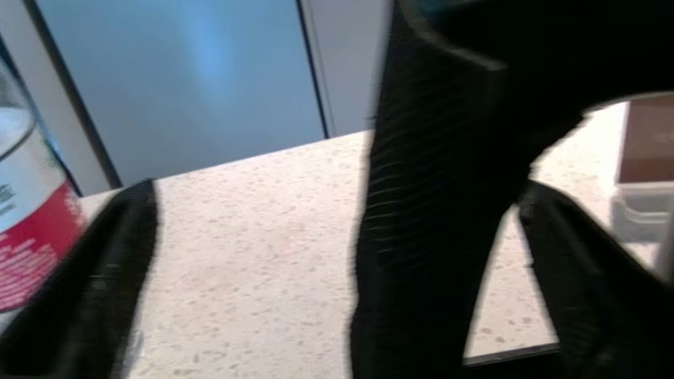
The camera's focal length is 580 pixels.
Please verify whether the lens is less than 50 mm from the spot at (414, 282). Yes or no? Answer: no
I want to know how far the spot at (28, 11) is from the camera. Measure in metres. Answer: around 1.449 m
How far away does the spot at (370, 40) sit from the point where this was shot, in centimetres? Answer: around 164.4 cm
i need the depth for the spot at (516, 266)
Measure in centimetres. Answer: around 28.3 cm
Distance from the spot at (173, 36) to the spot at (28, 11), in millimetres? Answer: around 370 mm
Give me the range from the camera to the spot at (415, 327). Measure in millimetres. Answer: around 87 mm
